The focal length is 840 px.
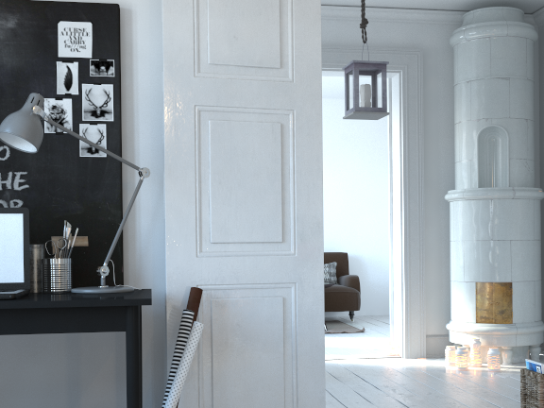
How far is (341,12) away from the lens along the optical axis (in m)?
6.71

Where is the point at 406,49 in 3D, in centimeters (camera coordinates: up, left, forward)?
(124, -109, 679)

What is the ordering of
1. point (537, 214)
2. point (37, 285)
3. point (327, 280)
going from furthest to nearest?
1. point (327, 280)
2. point (537, 214)
3. point (37, 285)

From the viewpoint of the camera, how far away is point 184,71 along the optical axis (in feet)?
11.1

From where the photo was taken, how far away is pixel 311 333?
3475mm

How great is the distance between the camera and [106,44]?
3.44 metres

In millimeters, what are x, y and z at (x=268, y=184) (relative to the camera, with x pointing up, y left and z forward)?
(78, 13, 3454)

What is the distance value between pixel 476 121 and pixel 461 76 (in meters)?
0.39

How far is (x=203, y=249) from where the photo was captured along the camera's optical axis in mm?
3369

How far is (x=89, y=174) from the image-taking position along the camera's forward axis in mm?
3406

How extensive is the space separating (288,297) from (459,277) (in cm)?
328

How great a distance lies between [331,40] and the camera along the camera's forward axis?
22.2 feet

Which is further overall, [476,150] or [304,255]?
[476,150]

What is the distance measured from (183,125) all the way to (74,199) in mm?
532

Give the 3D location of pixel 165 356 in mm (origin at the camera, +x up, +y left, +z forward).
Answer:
(-607, 422, 3323)

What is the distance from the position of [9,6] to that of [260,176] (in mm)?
1188

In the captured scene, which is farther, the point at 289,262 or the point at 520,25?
the point at 520,25

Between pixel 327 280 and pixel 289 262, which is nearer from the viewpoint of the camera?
pixel 289 262

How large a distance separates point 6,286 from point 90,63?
97cm

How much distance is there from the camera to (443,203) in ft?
22.4

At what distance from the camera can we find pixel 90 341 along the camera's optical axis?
3.43 metres

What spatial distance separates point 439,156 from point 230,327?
3.90 metres

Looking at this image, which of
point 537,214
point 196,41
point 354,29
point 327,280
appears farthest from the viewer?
point 327,280
